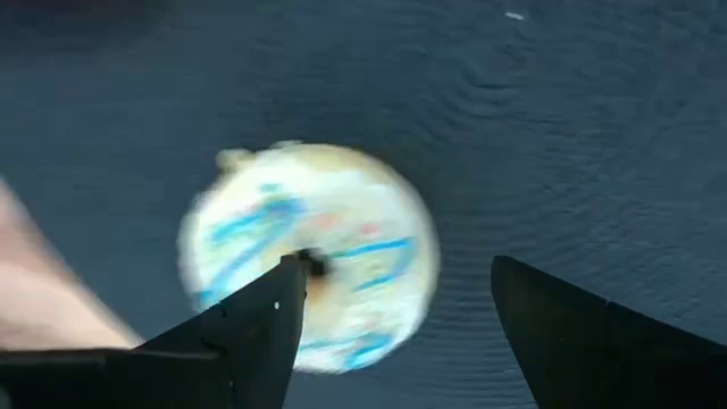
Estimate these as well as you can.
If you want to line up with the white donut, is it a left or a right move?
Left

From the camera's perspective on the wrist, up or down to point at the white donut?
Up

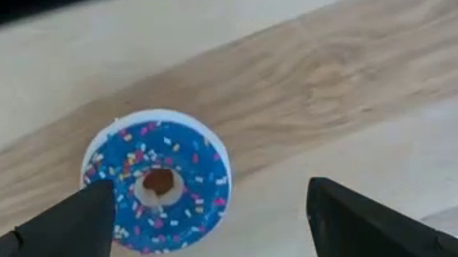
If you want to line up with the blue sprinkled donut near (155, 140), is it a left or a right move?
Left

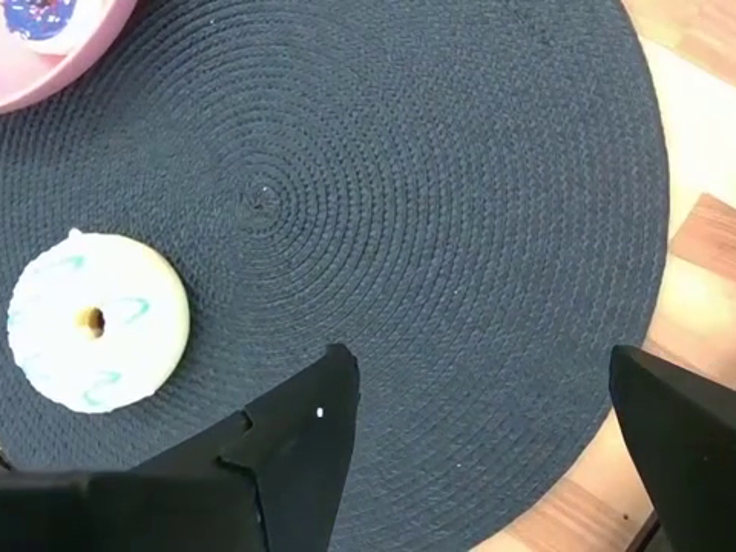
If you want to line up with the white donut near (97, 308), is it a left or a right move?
Left

